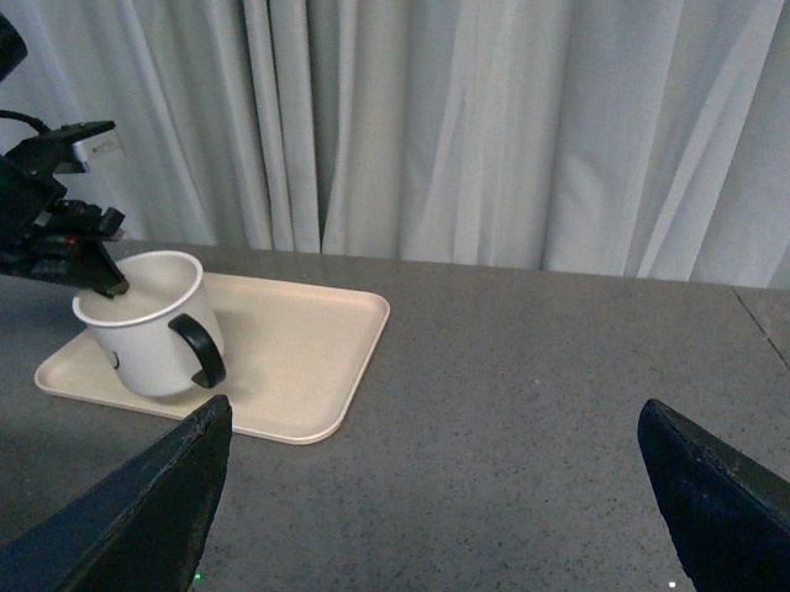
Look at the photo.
the mug seen at <157, 333> fingertip range (inches): 13
